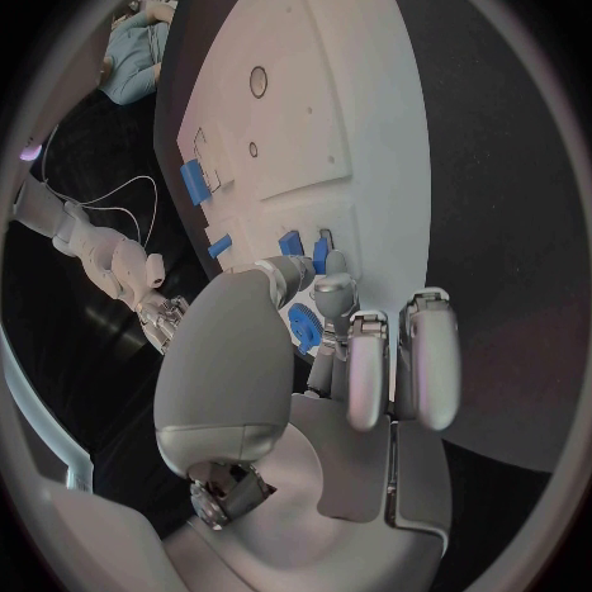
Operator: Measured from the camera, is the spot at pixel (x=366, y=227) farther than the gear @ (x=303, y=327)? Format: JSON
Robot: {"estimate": false}
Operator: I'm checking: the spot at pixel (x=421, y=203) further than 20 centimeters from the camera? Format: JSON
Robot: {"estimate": false}
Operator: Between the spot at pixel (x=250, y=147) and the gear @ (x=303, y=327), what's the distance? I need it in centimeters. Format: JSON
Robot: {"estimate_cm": 18.5}
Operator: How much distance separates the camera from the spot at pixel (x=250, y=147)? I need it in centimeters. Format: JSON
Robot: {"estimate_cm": 14.5}
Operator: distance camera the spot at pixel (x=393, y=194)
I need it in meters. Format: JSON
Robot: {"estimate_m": 0.095}
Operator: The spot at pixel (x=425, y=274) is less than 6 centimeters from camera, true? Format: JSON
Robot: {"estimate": false}
